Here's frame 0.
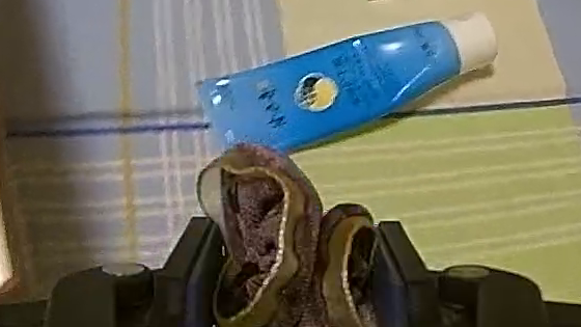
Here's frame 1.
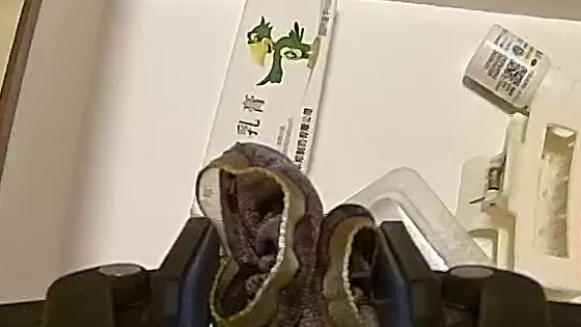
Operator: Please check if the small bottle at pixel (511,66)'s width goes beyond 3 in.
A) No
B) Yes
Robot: A)
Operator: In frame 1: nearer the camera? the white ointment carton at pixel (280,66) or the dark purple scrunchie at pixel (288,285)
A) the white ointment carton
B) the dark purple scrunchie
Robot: B)
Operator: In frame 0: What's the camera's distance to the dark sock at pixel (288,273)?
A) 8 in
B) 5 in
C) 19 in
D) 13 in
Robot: B)
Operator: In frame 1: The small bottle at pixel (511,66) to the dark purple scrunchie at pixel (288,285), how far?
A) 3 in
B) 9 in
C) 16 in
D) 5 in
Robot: B)
